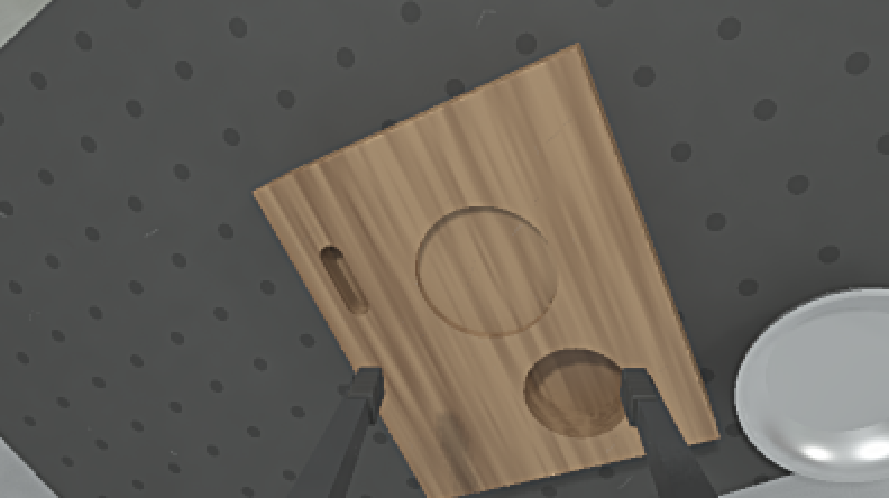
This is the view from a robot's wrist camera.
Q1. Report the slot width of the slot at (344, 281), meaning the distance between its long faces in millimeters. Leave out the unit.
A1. 9

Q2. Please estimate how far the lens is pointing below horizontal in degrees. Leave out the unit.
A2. 64

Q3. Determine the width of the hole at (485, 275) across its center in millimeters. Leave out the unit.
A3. 50

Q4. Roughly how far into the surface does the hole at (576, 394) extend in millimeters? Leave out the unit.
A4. 18

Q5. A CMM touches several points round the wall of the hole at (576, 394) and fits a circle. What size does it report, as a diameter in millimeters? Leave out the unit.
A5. 39

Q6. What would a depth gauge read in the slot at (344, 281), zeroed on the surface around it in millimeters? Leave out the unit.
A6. 9

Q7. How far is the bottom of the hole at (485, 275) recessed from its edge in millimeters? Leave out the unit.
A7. 4

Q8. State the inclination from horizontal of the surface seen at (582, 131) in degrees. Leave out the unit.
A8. 0

